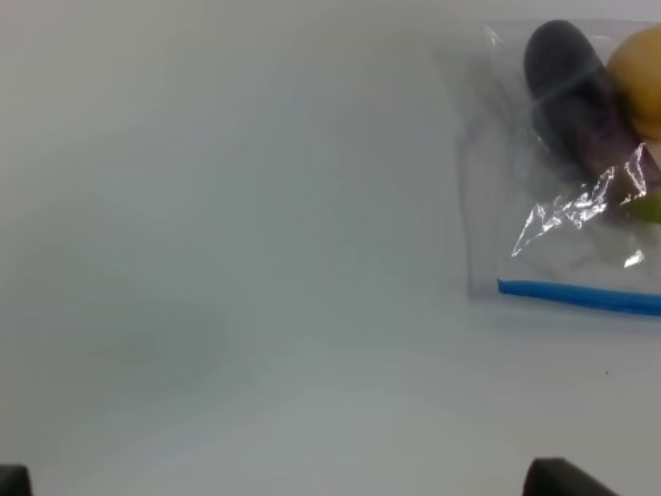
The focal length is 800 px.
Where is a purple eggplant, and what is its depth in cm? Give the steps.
Position in the image: (578, 113)
Edge pixels: (560, 153), (625, 116)
Apparent size = √((625 - 560)² + (153 - 116)²) = 75 px
Real size ≈ 4.9 cm
Depth = focal length · real size / apparent size = 800 · 4.9 / 75 = 52.3 cm
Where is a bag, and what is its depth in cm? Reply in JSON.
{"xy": [584, 177], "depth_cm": 50.2}
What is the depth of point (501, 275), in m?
0.449
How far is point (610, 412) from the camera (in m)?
0.396
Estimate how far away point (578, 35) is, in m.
0.554
